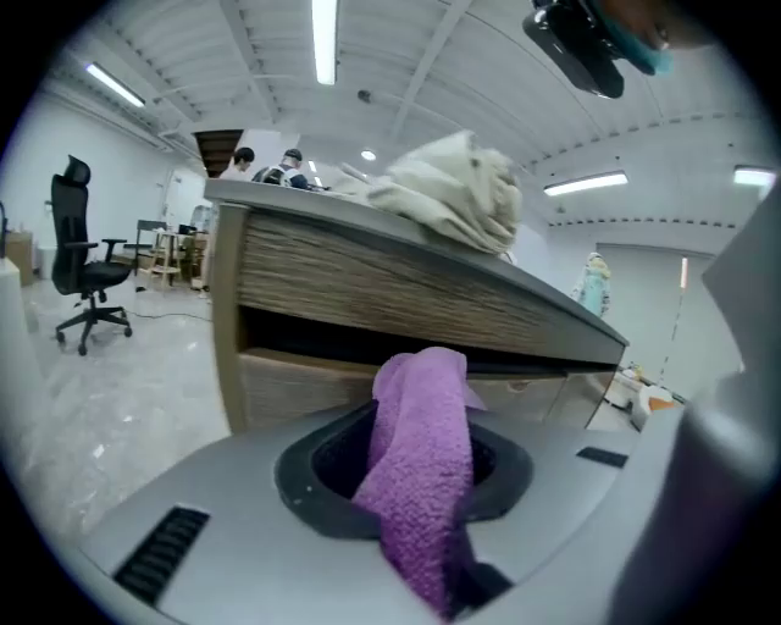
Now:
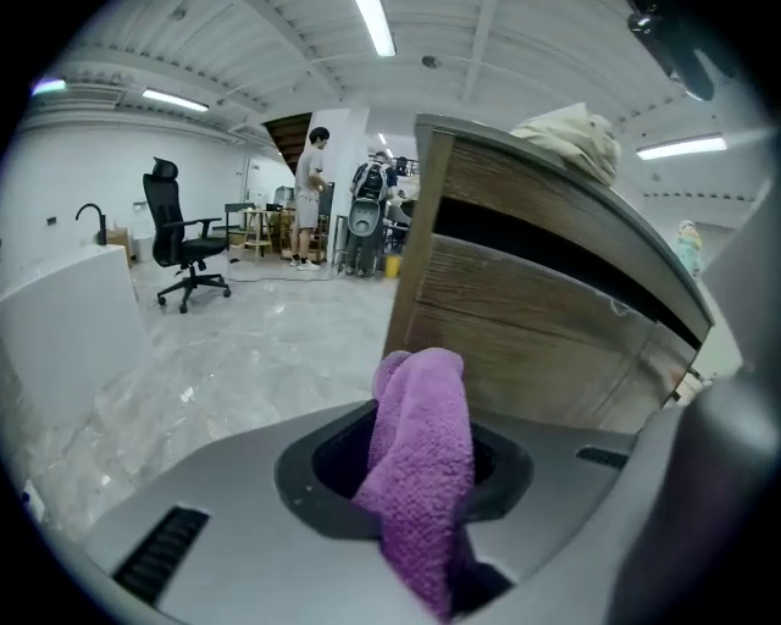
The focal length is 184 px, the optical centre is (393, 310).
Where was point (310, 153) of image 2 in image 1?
[232, 173]
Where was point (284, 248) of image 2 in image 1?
[195, 277]
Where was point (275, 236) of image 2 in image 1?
[186, 262]
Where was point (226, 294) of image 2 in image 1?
[127, 333]
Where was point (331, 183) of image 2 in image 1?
hidden
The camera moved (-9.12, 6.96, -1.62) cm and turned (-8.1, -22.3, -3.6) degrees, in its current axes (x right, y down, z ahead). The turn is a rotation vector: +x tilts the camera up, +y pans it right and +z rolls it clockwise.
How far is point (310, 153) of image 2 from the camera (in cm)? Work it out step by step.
Same point in image 1: (232, 173)
Lens distortion: too large to triangulate
Estimated depth ≈ 160.8 cm
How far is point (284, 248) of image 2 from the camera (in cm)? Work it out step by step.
Same point in image 1: (195, 277)
Lens distortion: too large to triangulate
Estimated depth ≈ 266.1 cm
